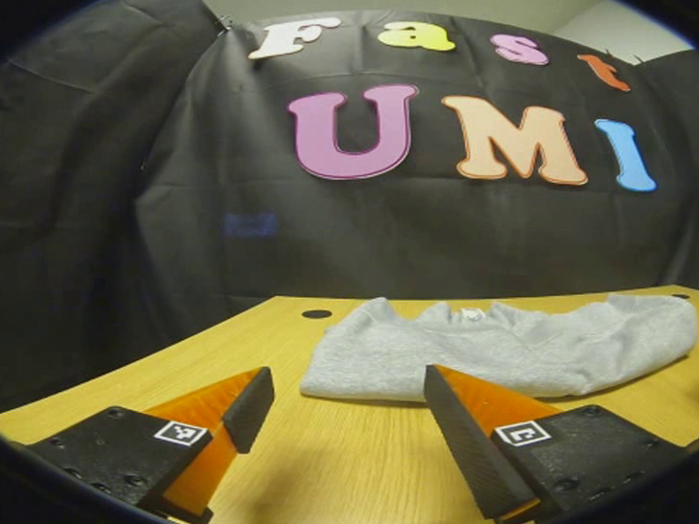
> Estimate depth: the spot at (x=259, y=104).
70.3 centimetres
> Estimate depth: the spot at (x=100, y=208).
56.0 centimetres
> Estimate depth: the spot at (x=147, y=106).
60.9 centimetres
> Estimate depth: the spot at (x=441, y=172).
67.4 centimetres
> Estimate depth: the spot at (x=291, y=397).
25.0 centimetres
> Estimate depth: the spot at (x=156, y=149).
69.1 centimetres
